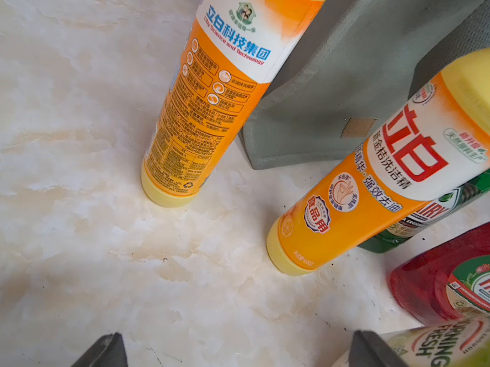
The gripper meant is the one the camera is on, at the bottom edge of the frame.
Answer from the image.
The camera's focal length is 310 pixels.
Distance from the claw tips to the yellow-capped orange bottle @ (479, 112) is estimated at 14.6 cm.
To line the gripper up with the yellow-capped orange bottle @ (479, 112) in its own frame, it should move 11.3 cm right and 4.8 cm up.
